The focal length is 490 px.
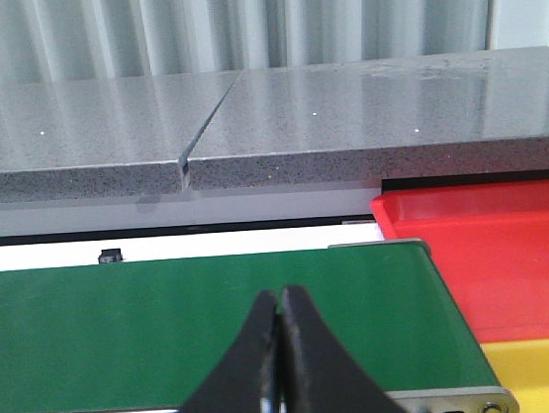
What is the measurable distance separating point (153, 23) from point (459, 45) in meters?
0.689

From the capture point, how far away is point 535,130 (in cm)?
53.4

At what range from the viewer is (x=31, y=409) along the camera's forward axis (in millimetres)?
264

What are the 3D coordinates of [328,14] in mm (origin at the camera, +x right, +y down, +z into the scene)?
(122, -432, 1090)

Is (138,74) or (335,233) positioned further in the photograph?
(138,74)

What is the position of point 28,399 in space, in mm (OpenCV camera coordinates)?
(-134, 105, 271)

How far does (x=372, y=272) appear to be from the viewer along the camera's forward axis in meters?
0.353

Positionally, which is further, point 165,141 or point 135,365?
point 165,141

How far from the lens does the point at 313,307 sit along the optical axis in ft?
0.328

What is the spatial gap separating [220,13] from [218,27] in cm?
3.0

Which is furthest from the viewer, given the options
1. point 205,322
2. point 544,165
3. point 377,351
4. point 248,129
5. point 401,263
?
point 248,129

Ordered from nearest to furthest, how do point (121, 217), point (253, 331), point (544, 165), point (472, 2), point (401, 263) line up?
1. point (253, 331)
2. point (401, 263)
3. point (544, 165)
4. point (121, 217)
5. point (472, 2)

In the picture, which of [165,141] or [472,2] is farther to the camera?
[472,2]

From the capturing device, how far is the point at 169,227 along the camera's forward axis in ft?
1.916

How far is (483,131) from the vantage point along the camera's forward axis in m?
0.544

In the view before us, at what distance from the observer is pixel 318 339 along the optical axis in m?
0.088

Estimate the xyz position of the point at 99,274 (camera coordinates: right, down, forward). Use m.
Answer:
(-0.135, 0.052, 0.379)

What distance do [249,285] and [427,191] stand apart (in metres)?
0.286

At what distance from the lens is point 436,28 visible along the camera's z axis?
110.2cm

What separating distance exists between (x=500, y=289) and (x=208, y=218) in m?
0.317

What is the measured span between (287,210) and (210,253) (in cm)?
10.3

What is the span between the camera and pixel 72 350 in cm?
30.4

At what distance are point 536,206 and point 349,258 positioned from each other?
29.6cm
